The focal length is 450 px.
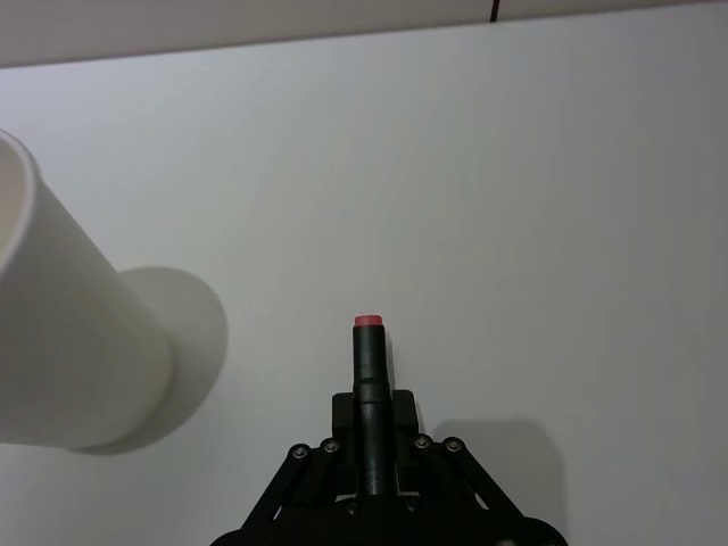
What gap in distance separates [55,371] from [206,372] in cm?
8.3

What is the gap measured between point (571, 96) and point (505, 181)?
0.277ft

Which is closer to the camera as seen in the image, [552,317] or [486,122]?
[552,317]

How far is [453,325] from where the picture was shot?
21.8 centimetres

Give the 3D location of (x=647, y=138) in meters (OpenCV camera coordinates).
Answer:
(0.171, -0.081, 0.265)

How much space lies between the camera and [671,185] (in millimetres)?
249

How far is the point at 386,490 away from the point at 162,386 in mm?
113

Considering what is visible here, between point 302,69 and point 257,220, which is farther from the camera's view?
point 302,69

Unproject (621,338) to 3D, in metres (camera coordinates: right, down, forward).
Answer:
(0.124, 0.031, 0.211)

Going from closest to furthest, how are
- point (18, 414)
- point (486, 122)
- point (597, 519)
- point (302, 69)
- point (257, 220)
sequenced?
1. point (18, 414)
2. point (597, 519)
3. point (257, 220)
4. point (486, 122)
5. point (302, 69)

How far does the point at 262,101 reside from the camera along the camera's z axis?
300 millimetres

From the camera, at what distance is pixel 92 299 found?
0.138 m

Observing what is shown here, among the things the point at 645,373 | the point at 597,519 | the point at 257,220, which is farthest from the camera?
the point at 257,220

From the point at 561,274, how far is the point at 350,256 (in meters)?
0.108

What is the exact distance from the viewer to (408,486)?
13.8 centimetres

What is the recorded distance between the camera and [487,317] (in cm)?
21.9

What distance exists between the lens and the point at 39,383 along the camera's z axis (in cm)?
13.1

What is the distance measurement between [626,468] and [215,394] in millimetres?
182

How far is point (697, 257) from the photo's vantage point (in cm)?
22.8

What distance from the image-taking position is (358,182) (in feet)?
0.855

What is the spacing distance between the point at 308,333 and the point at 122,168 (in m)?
0.169

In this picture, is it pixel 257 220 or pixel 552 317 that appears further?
pixel 257 220

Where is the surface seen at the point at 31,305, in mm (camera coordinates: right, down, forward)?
(-85, 8, 114)
